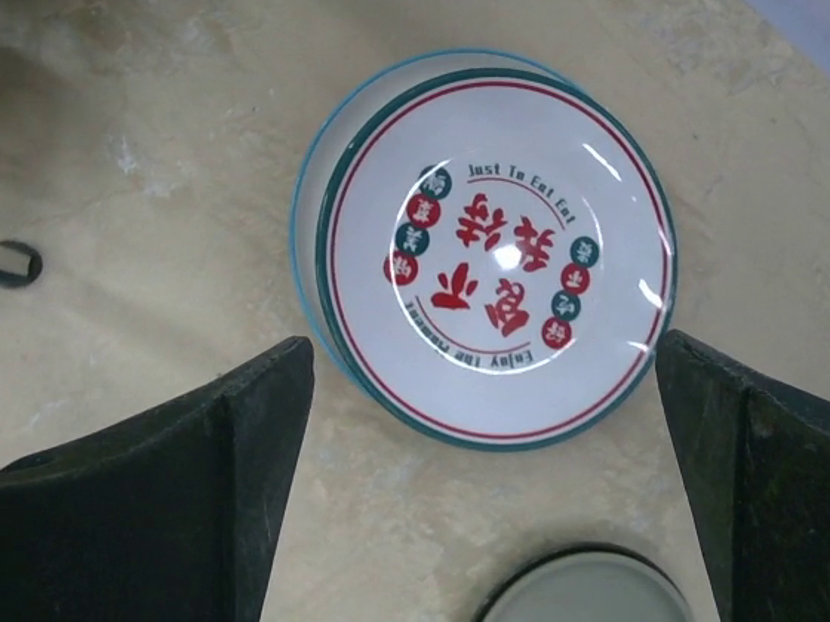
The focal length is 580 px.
1. In this image, is the grey plate at [587, 584] less than 10 cm from the tips of the fingers?
No
